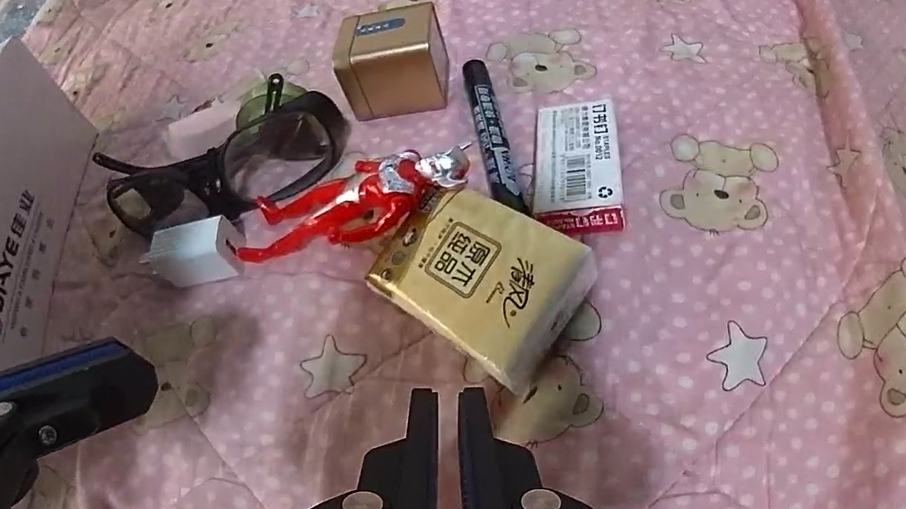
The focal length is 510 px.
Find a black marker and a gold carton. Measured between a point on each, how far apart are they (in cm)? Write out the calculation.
Black marker: at (500, 174), depth ≈ 22.8 cm
Gold carton: at (491, 278), depth ≈ 17.6 cm
Gap across the image ≈ 4.8 cm
Depth gap = 22.8 − 17.6 = 5.2 cm
Distance = √(gap across the image² + depth gap²) = √(4.8² + 5.2²) = 7.1 cm
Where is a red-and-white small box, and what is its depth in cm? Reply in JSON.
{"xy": [577, 159], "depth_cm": 20.9}
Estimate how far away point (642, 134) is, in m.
0.230
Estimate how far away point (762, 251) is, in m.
0.188
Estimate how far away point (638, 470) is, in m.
0.159
